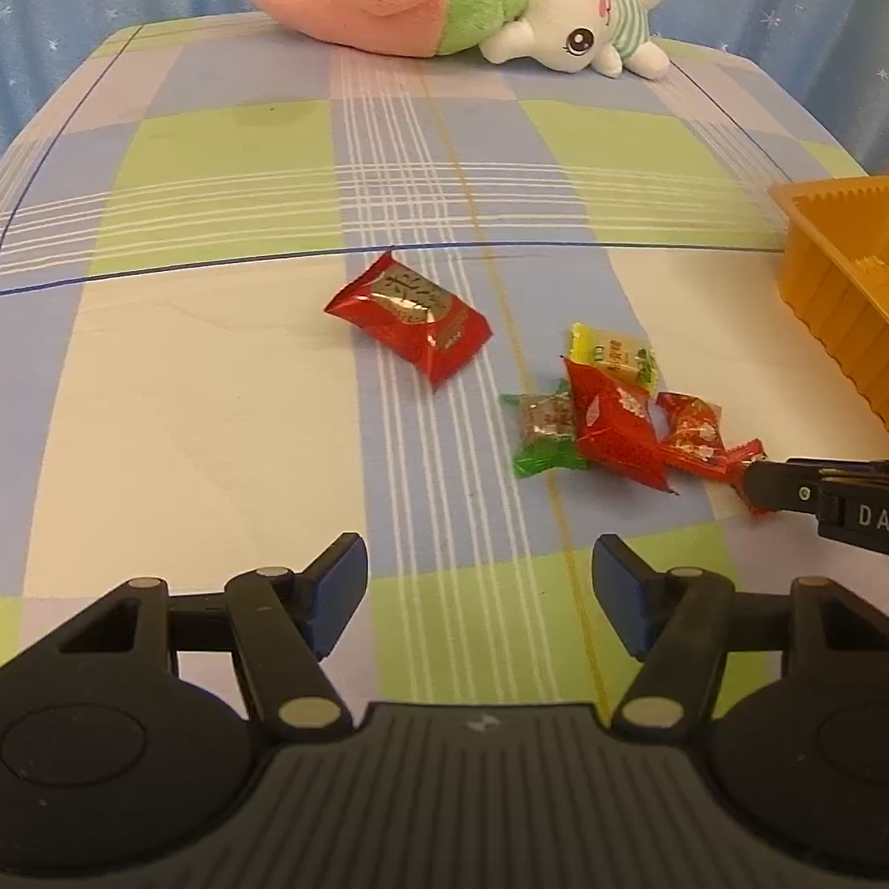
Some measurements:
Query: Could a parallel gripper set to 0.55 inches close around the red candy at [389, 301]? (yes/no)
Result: No.
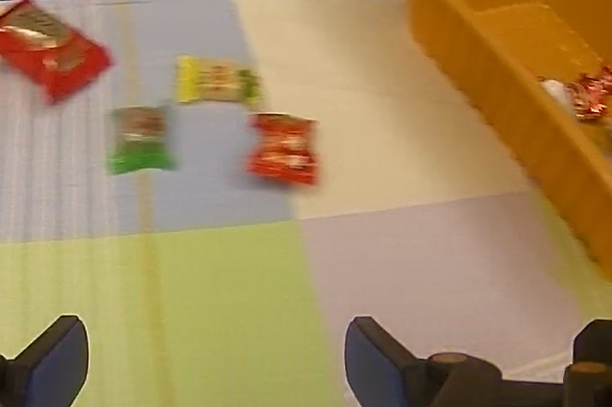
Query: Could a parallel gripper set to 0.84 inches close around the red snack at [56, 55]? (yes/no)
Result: No.
